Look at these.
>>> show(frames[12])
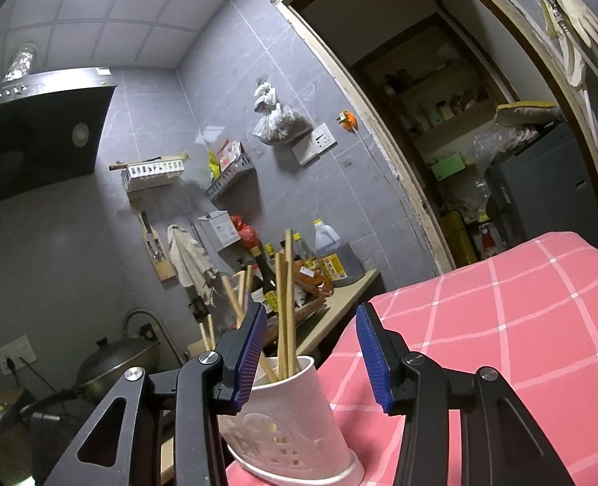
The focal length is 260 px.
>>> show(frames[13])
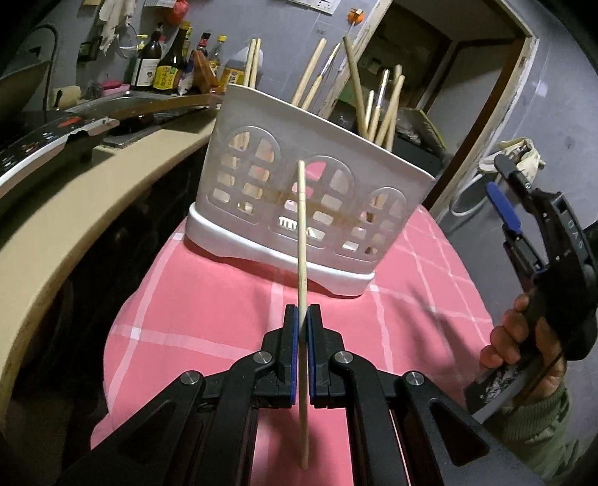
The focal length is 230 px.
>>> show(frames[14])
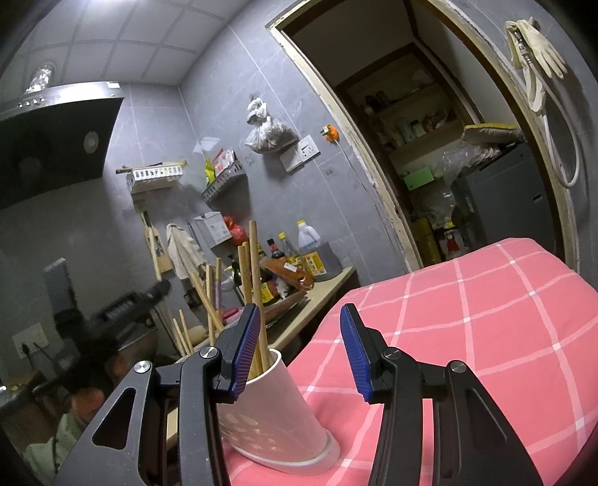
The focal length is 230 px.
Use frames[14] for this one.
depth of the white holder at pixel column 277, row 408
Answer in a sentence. The white holder at pixel column 277, row 408 is at a depth of 14.3 cm.
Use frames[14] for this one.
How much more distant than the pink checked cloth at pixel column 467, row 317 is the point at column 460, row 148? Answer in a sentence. How much farther the point at column 460, row 148 is than the pink checked cloth at pixel column 467, row 317 from the camera: 68.1 cm.
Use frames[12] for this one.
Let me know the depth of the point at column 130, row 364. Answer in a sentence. The scene depth at the point at column 130, row 364 is 44.1 cm.
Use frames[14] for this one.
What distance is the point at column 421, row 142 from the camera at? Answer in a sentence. As far as I can tell, the point at column 421, row 142 is 163.0 cm from the camera.
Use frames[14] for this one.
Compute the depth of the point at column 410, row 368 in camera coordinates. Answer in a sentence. Seen from the camera, the point at column 410, row 368 lies at a depth of 6.4 cm.
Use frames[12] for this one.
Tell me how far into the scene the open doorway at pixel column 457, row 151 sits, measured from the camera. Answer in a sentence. The camera sees the open doorway at pixel column 457, row 151 at a depth of 162.7 cm.
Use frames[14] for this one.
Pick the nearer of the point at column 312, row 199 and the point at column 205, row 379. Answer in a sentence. Comparing how far the point at column 312, row 199 and the point at column 205, row 379 are from the camera, the nearer is the point at column 205, row 379.
